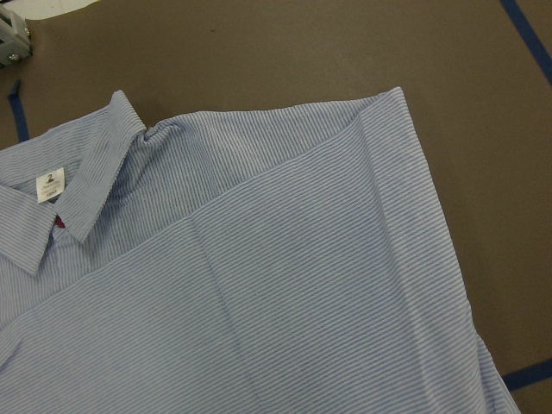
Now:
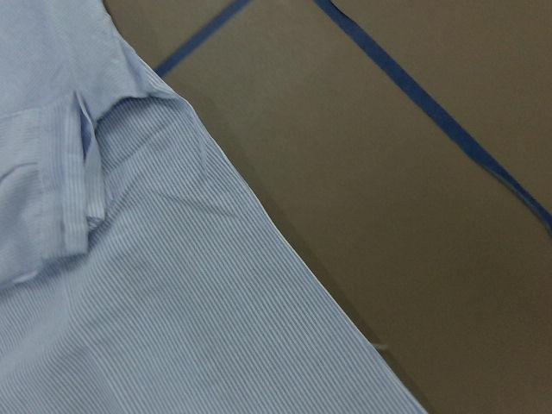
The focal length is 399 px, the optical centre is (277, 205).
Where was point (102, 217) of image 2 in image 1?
out of view
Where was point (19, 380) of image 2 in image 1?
out of view
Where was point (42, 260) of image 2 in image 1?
out of view
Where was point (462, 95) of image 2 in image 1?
out of view
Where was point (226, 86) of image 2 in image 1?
out of view
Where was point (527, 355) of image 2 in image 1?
out of view
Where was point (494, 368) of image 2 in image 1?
out of view
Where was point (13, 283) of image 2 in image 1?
out of view
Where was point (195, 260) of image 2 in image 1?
out of view
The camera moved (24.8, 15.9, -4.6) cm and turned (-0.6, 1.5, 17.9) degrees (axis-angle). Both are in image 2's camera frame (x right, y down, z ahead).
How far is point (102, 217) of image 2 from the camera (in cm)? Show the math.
Match in image 1: out of view, so can't triangulate
Depth by eye ≈ 27.5 cm
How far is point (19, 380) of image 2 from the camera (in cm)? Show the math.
Match in image 1: out of view, so can't triangulate
Depth by eye ≈ 27.4 cm
